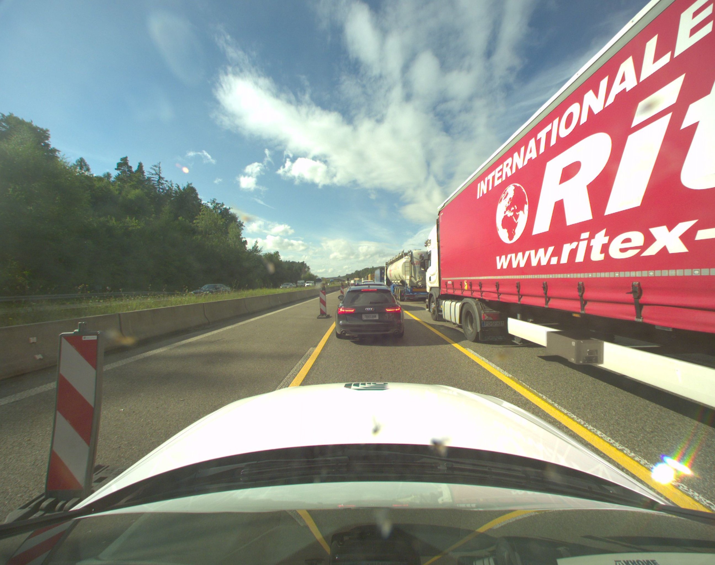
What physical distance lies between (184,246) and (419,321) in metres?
48.3

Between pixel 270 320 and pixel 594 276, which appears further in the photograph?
pixel 270 320

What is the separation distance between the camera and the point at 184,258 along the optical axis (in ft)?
132

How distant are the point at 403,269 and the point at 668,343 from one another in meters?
16.4

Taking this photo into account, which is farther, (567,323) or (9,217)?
(9,217)

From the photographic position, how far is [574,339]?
5.94 metres

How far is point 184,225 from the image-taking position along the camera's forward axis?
46.5 m

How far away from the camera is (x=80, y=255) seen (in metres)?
24.5

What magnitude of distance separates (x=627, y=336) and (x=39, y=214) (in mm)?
35587

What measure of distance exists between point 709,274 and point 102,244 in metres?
41.3

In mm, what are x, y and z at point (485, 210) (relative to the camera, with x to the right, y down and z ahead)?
(2610, -1468, 5655)

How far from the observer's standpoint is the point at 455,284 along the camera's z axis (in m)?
7.62

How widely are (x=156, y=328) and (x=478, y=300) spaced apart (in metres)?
8.98

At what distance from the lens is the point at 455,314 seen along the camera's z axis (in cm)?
790

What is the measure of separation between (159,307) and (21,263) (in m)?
24.2

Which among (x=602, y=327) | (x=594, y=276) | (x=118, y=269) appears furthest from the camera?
(x=118, y=269)

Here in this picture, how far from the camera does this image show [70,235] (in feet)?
82.7

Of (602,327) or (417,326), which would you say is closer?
(602,327)

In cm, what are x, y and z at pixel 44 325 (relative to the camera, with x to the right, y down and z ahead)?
(-619, 85, 521)

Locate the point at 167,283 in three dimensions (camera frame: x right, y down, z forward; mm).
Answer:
(-28568, 323, 39072)

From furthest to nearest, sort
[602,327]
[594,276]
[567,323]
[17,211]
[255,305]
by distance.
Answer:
[17,211] > [255,305] > [567,323] > [602,327] > [594,276]

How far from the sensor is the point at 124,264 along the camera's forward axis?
32146 mm

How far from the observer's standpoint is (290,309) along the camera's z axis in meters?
15.3
